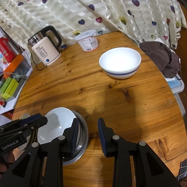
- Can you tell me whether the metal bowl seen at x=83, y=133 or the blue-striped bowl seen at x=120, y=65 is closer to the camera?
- The metal bowl is in front.
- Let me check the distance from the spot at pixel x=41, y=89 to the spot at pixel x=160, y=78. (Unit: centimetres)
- roughly 48.6 cm
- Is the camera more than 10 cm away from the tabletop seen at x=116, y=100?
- yes
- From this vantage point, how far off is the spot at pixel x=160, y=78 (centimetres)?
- The spot at pixel x=160, y=78 sits about 20.2 cm away.
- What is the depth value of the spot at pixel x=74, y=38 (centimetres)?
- Looks like 38.2 cm.
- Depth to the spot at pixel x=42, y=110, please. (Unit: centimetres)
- Estimated at 29.2 cm.
